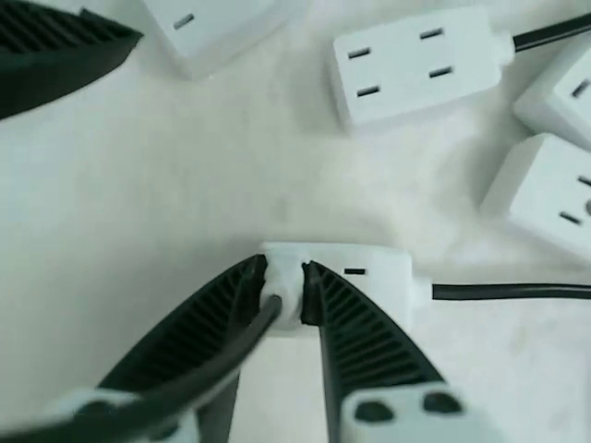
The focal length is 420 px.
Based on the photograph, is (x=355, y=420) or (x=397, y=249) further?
(x=397, y=249)

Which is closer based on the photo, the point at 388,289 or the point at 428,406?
the point at 428,406

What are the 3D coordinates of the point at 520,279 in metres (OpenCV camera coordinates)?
(0.073, 0.019, 0.142)

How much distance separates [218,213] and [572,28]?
123 mm

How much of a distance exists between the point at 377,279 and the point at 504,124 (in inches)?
2.62

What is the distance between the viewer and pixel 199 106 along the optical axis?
0.138 metres

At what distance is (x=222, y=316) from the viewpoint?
106 millimetres

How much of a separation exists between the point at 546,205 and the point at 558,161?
1.3 cm

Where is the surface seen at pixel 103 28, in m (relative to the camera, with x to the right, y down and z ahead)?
(-0.038, -0.037, 0.079)

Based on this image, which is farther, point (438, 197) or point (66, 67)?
point (438, 197)

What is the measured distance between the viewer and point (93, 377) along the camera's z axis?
0.473 ft

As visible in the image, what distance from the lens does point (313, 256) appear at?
0.136m

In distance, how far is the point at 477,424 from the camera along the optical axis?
71 millimetres

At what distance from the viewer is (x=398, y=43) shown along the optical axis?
0.117 metres

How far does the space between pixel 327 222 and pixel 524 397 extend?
91 mm

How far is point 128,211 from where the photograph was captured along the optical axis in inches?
5.54

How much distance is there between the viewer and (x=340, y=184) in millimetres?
140

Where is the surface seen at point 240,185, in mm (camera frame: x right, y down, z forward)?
(-22, -12, 140)

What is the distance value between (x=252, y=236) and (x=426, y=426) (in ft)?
0.282

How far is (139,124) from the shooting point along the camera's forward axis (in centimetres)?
13.9
